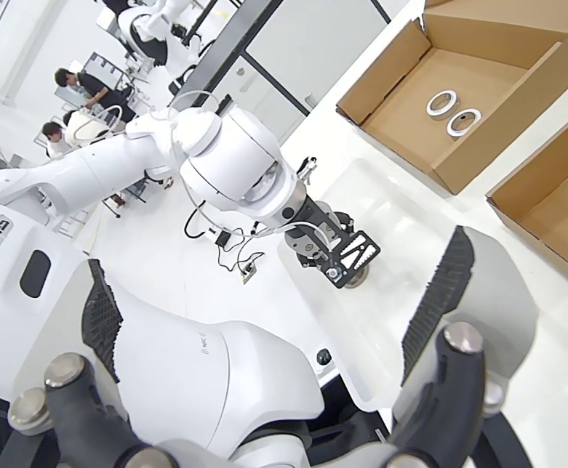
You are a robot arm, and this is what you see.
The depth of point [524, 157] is 44.3 cm.
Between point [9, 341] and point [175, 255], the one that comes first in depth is point [9, 341].
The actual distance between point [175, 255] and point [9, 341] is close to 302.6 cm.
